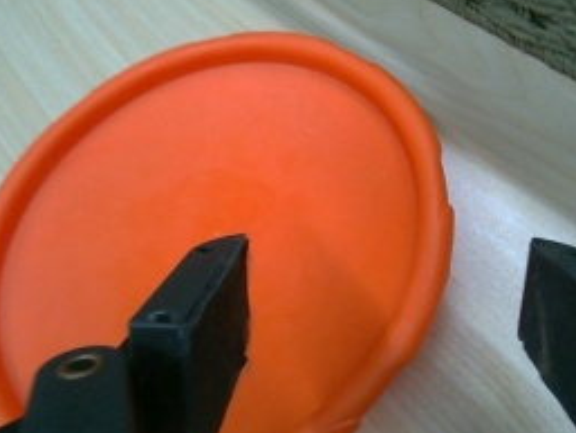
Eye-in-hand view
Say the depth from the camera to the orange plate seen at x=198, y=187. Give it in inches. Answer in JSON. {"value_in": 6.6}
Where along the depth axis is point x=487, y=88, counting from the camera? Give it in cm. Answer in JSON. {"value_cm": 16.0}
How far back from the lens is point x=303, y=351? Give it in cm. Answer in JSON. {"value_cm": 13.2}
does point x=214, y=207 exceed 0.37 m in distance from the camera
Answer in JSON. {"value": false}
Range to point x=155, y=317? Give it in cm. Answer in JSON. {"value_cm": 7.0}
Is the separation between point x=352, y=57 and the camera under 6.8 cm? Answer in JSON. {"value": false}
